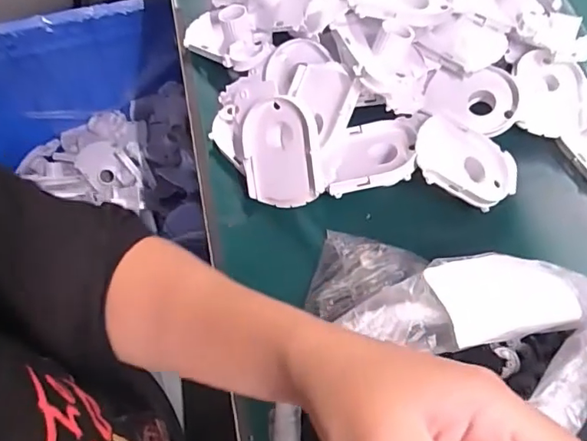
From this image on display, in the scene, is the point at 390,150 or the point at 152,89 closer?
the point at 390,150

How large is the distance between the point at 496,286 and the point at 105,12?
66.7cm

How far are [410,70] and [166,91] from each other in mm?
540

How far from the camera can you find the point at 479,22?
47.4 centimetres

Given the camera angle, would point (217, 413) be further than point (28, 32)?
No

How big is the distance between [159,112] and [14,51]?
226 mm

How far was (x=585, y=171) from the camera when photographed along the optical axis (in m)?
0.450

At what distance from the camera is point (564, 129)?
453 mm

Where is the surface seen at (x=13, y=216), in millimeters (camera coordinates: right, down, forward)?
(-146, -2, 269)

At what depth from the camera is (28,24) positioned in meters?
0.705

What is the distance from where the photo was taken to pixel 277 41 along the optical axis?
471mm

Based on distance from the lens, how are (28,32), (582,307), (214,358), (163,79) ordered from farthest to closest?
(163,79), (28,32), (582,307), (214,358)

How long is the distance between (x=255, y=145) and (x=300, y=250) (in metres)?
0.096

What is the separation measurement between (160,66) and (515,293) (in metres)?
0.678

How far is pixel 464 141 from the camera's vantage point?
0.434m

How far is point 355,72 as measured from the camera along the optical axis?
15.75 inches

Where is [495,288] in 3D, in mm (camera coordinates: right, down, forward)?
(129, 43, 329)

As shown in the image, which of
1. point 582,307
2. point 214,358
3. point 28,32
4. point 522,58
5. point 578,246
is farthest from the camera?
point 28,32

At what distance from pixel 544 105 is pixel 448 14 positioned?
0.120 meters

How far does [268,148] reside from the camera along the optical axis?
0.423 metres

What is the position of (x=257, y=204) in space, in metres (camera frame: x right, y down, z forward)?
(-0.030, -0.013, 0.433)

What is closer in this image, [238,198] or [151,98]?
[238,198]

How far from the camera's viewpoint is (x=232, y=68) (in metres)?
0.473
